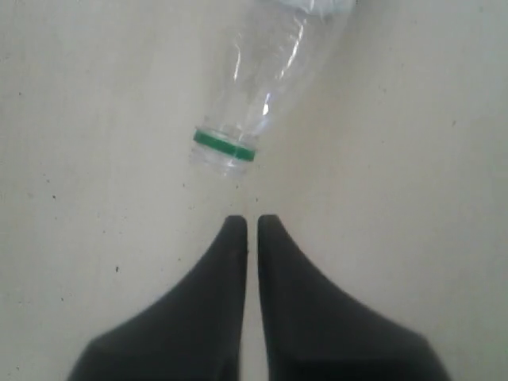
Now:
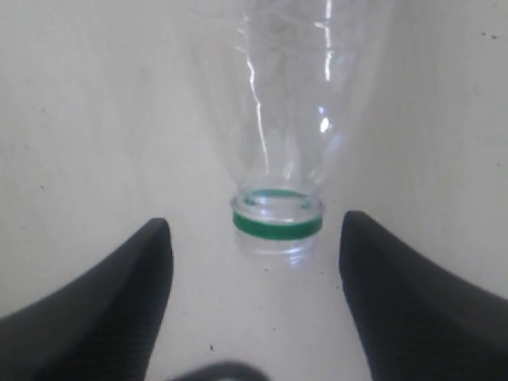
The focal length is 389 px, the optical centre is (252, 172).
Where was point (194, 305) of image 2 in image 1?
[122, 232]
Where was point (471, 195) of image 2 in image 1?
[351, 186]
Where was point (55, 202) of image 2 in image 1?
[29, 116]
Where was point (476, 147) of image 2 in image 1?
[360, 154]
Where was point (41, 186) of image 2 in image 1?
[22, 99]
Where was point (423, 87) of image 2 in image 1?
[338, 107]
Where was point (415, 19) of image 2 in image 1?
[343, 63]
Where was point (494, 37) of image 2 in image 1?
[384, 89]
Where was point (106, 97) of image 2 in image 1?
[113, 45]
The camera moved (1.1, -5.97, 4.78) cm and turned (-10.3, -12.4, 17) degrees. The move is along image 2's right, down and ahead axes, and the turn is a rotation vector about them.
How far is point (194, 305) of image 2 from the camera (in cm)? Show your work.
In image 1: (122, 232)
Lens distortion: small
Corrected for the turn = (122, 232) rotated by (10.3, 12.4, -17) degrees = (223, 182)
Shift in y = 182 - 305 = -123 px
Pixels from centre = 182 - 172 = 10 px
Depth = (focal length × move down - pixels from centre × move ahead) / shift = (389 × (-5.97) - 10 × 4.78) / (-123) = (-2322.33 - 47.8) / (-123) = -2370.13 / (-123) = 19.3 cm
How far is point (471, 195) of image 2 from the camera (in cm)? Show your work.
In image 1: (351, 186)
Lens distortion: small
Corrected for the turn = (351, 186) rotated by (10.3, 12.4, -17) degrees = (438, 68)
Shift in y = 68 - 195 = -127 px
Pixels from centre = 68 - 172 = -104 px
Depth = (focal length × move down - pixels from centre × move ahead) / shift = (389 × (-5.97) - (-104) × 4.78) / (-127) = (-2322.33 - (-497.12)) / (-127) = -1825.21 / (-127) = 14.4 cm
